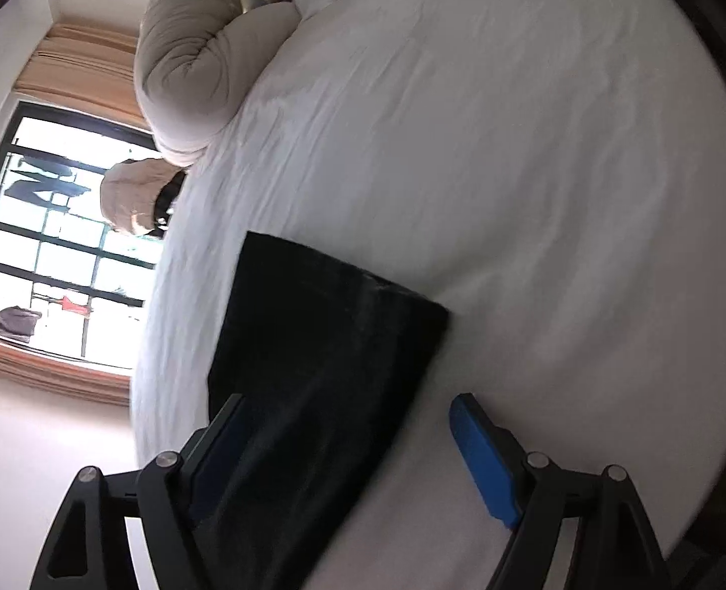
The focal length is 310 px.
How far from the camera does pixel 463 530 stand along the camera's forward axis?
0.090 m

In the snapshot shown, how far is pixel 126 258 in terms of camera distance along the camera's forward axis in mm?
2059

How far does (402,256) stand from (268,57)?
0.908 metres

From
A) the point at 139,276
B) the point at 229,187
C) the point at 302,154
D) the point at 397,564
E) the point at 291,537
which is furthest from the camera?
the point at 139,276

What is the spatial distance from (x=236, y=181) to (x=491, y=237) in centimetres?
45.0

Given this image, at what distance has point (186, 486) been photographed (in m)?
0.058

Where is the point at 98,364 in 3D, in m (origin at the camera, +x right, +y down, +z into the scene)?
(-2.139, 0.530, 1.795)

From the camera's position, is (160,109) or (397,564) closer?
(397,564)

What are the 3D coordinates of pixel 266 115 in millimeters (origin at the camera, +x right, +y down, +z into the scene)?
(-168, -324, 473)

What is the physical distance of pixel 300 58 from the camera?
18.75 inches

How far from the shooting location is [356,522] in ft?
0.419

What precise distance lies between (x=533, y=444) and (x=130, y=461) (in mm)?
2225

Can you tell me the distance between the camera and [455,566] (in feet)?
0.275

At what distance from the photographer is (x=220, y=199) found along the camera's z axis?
49.9 cm

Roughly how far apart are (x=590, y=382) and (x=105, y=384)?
266.5 cm

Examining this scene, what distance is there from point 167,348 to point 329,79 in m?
0.553

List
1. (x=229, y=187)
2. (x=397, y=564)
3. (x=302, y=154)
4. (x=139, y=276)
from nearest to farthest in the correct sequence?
(x=397, y=564) → (x=302, y=154) → (x=229, y=187) → (x=139, y=276)

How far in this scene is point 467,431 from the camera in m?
0.092

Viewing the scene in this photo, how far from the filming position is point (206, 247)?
1.530ft

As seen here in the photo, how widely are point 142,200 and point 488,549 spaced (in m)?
2.312

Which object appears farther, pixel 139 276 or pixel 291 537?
pixel 139 276

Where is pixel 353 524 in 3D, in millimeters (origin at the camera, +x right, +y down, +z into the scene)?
(-3, 118, 129)

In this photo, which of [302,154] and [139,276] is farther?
[139,276]
